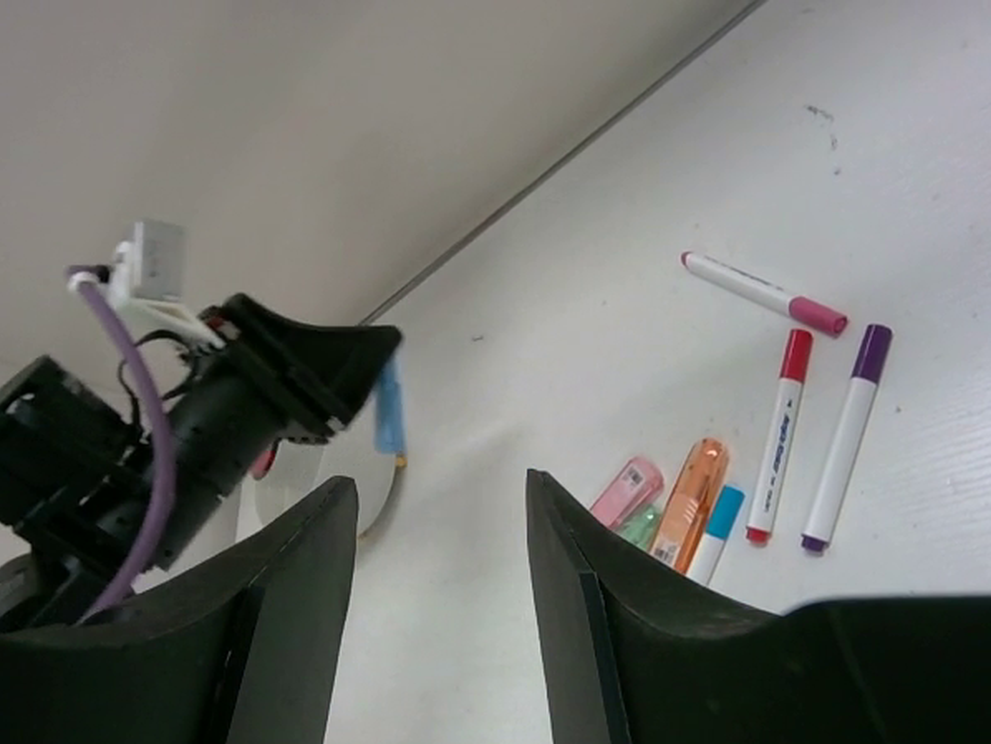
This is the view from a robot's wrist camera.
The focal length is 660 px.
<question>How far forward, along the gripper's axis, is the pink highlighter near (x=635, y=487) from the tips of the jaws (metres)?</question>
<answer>0.146</answer>
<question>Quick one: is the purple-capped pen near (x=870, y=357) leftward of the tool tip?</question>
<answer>No</answer>
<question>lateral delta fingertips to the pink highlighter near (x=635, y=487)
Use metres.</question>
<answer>right: 0.116</answer>
